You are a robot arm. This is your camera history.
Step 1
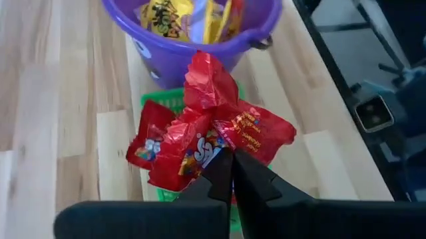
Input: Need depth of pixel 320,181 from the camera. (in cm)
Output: Approx. 28.3 cm.
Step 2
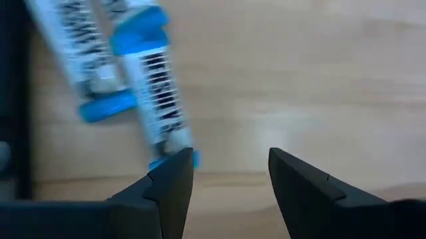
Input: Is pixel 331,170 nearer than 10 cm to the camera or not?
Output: No.
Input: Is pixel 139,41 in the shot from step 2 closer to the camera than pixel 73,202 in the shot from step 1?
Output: Yes.
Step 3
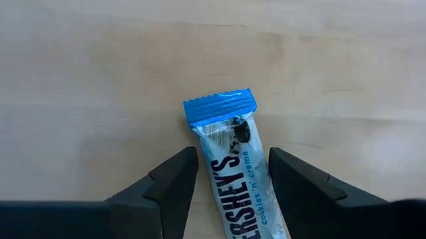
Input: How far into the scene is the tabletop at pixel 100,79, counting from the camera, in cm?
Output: Approx. 9.0 cm.
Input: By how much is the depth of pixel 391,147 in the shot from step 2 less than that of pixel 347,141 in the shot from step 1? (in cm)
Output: 12.4 cm.
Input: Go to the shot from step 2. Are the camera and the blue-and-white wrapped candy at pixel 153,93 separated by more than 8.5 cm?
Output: Yes.
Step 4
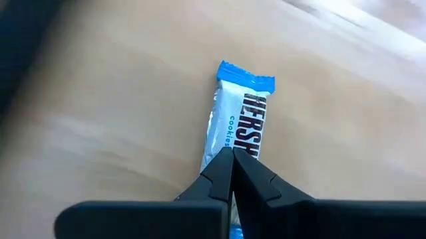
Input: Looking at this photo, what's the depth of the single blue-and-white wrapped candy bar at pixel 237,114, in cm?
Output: Approx. 11.5 cm.
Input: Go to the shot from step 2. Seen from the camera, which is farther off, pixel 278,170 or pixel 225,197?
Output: Pixel 225,197.
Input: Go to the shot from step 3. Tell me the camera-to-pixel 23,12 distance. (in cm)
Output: Approx. 8.6 cm.
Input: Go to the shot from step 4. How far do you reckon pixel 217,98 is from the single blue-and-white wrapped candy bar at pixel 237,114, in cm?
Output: Approx. 1.4 cm.
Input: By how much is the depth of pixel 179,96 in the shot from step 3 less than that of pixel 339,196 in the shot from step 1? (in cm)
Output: 18.5 cm.
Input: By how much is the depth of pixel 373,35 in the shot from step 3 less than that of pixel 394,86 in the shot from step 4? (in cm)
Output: 3.9 cm.
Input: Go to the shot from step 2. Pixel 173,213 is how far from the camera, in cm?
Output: Approx. 7.0 cm.
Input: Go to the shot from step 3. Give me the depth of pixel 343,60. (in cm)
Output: Approx. 10.1 cm.
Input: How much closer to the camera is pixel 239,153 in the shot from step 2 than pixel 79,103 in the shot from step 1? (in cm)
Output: 10.8 cm.
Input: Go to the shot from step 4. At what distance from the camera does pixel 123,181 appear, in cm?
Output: Approx. 11.3 cm.
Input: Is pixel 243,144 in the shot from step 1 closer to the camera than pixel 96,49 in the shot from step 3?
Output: No.
